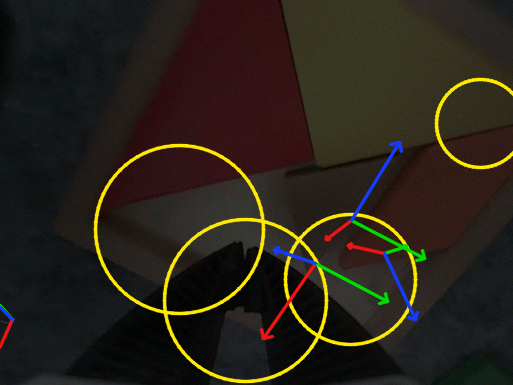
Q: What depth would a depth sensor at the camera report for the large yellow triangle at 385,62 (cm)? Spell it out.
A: eleven centimetres
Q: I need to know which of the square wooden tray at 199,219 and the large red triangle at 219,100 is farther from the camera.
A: the square wooden tray
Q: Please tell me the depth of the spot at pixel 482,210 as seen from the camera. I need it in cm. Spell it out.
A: twelve centimetres
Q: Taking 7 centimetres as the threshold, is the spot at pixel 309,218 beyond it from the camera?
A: yep
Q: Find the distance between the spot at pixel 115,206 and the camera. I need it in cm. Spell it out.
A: thirteen centimetres
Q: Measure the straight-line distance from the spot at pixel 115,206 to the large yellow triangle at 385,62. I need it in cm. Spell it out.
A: nine centimetres
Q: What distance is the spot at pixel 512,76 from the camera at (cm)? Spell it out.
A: eleven centimetres
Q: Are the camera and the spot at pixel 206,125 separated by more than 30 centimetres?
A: nope
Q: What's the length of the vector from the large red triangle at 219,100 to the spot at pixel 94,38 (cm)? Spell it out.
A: four centimetres
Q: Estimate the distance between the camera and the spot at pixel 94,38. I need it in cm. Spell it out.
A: twelve centimetres
